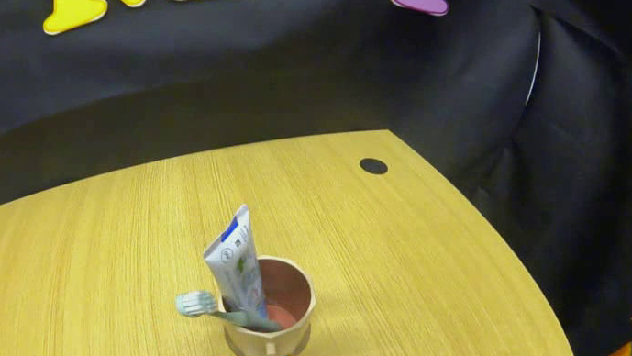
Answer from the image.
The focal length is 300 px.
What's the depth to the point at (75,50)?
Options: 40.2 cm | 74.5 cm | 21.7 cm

21.7 cm

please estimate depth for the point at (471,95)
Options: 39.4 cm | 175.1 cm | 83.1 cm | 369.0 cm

39.4 cm

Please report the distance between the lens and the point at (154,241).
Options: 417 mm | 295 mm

295 mm

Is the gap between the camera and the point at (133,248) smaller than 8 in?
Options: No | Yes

No

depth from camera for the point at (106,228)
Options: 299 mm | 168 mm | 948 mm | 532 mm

299 mm

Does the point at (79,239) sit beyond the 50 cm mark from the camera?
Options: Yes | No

No

